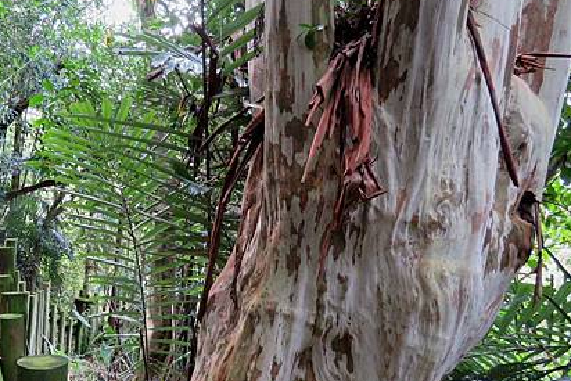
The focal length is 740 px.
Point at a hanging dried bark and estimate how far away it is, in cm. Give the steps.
Position in the image: (347, 125)
Endpoints: (324, 247), (347, 45)
Apparent size = √((347 − 324)² + (247 − 45)²) = 203 px
True size ≈ 46.9 cm
Depth = focal length × true size ÷ apparent size = 740 × 46.9 ÷ 203 = 171.0 cm
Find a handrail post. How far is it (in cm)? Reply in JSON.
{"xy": [11, 352], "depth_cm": 338.4}
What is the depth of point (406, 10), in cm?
165.6
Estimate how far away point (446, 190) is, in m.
1.681
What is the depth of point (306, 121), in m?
1.714
